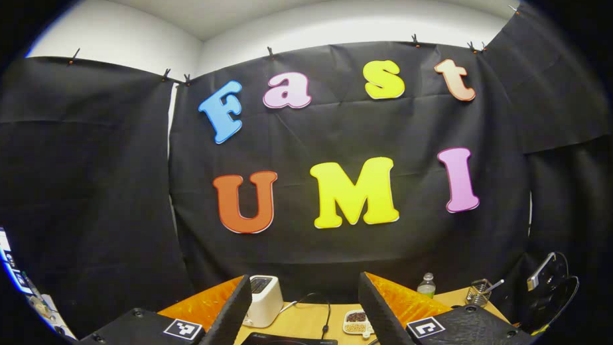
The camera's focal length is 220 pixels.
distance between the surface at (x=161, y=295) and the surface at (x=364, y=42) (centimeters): 167
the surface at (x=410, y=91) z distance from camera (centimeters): 79
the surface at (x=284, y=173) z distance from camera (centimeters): 85
